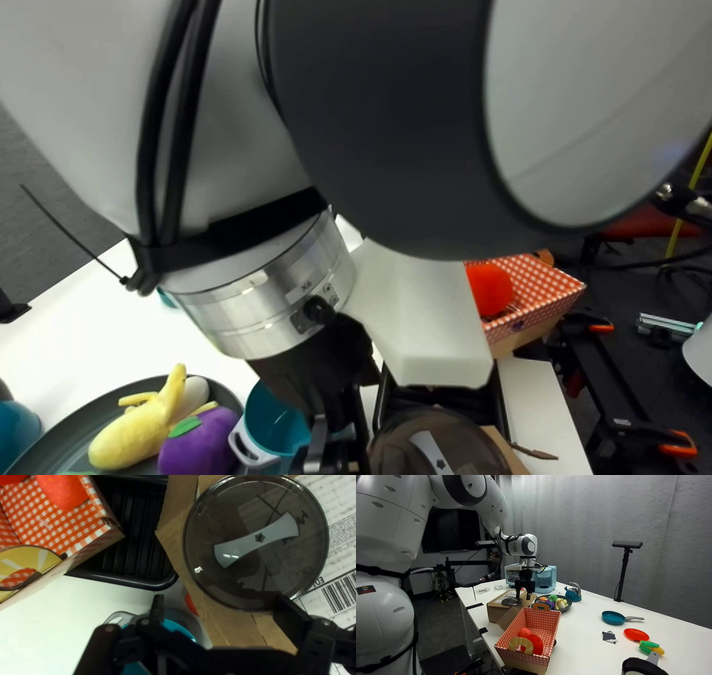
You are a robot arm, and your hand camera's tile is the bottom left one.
Guess how far the spot at (324,611) is from the lens. (in centimeters) Round it. Just the number.

16

what depth is the spot at (316,555) at
(in centimeters) Round it. Just the number.

16

Is distance camera to the spot at (335,524) smaller than 40 cm? Answer yes or no.

yes

I need the actual distance from the spot at (320,559) to the spot at (335,524), not the on-screen one. (in centimeters) Round it. Just the number.

3

What's the distance from my viewpoint to the spot at (127,619)? (in centimeters) Round it. Just the number.

23

Out of the spot at (208,657) and the spot at (320,559), which is closer in?

spot at (208,657)

How far is the spot at (279,567) from where the picture was taken? (in centimeters) Round it. Just the number.

16

